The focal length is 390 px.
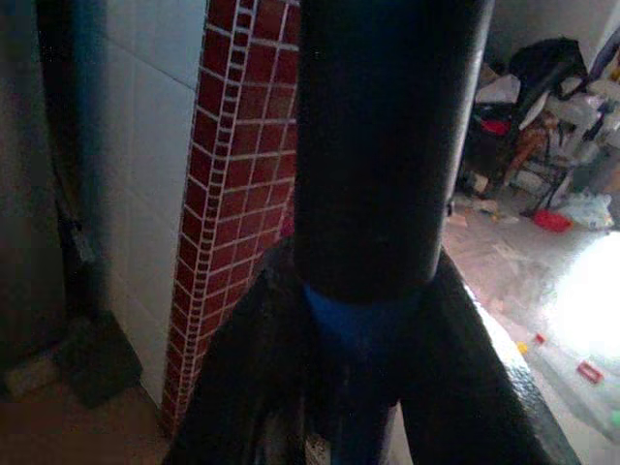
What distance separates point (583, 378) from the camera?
4.271 feet

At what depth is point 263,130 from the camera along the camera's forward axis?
0.54m

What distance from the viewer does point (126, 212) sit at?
29.96 inches

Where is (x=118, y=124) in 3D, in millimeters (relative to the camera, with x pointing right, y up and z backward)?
(-343, 184, -695)

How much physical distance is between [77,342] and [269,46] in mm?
813

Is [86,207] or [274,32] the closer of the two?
[274,32]

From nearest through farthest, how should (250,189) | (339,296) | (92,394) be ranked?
1. (339,296)
2. (250,189)
3. (92,394)

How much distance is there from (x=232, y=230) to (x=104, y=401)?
1.937 feet

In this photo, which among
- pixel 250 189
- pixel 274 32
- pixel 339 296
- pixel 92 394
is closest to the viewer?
pixel 339 296

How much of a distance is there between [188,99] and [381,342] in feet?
1.75

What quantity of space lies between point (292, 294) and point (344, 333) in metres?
0.01

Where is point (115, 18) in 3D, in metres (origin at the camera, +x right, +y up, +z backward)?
(-0.310, 0.331, -0.618)

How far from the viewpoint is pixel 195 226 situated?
0.58 metres

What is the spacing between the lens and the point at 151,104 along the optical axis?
0.60 m

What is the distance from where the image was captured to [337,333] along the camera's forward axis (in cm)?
6.5

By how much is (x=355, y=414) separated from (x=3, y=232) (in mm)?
817

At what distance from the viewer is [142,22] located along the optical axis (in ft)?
1.86

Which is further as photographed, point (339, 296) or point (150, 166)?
point (150, 166)

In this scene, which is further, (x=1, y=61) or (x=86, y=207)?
(x=86, y=207)

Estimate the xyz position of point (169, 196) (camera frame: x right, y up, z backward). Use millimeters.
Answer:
(-228, 51, -627)

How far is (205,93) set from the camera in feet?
1.61

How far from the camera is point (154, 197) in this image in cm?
66.3

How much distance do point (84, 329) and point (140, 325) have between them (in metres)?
0.18
